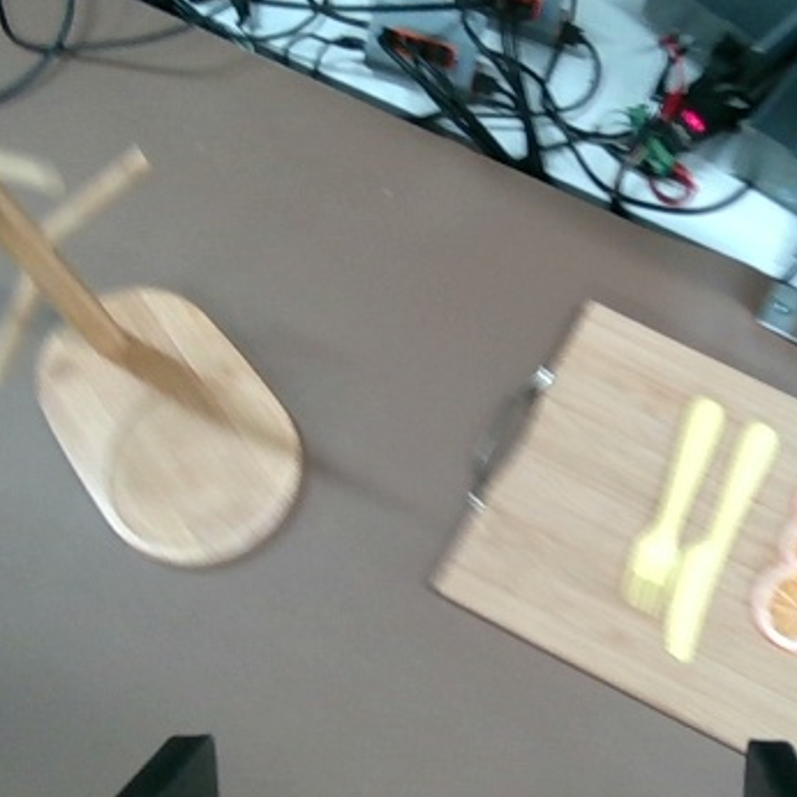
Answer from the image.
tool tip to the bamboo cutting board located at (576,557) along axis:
43 centimeters
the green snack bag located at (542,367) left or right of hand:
No green snack bag in this image
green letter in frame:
0
